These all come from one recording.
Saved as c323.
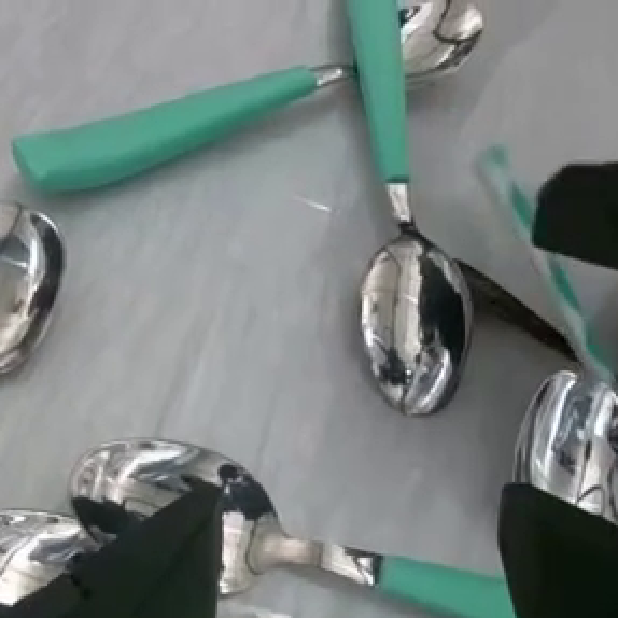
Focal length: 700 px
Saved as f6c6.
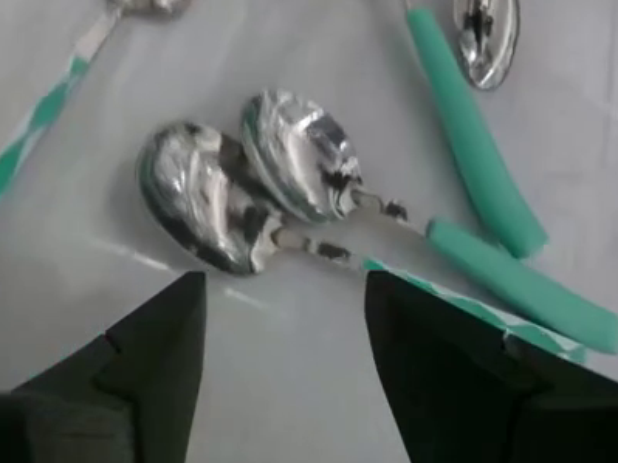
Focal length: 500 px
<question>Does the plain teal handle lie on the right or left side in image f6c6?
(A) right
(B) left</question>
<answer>A</answer>
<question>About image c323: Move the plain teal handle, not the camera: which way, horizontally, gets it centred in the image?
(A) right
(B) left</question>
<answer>A</answer>
